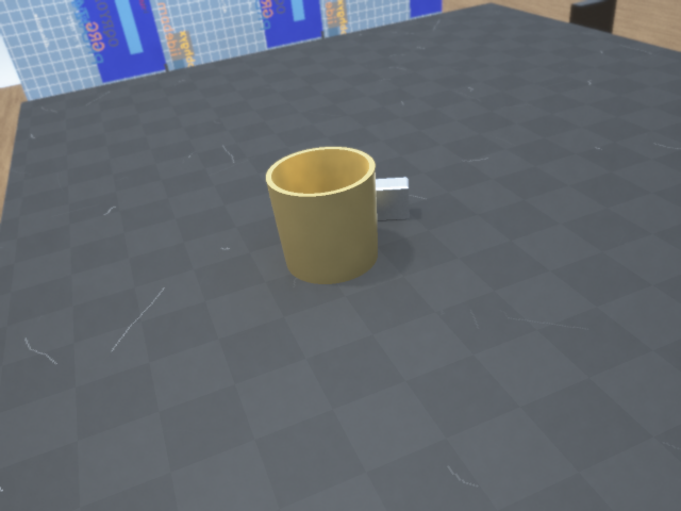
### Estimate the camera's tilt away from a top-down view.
56 degrees

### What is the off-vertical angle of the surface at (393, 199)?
0 degrees

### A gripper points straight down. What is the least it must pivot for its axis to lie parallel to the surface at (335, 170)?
2 degrees

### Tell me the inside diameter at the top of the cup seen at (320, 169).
4.2 centimetres

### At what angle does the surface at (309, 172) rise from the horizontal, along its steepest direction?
88 degrees

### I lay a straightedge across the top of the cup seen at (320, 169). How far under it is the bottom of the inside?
4.3 centimetres

